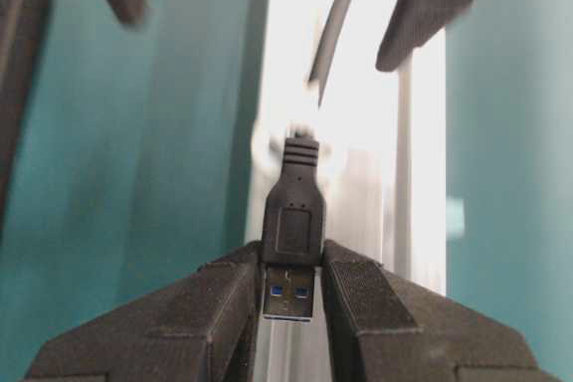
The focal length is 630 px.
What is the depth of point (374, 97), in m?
0.212
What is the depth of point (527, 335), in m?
0.202
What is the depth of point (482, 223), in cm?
21.4
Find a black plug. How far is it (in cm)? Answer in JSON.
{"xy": [292, 238], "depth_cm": 16.0}
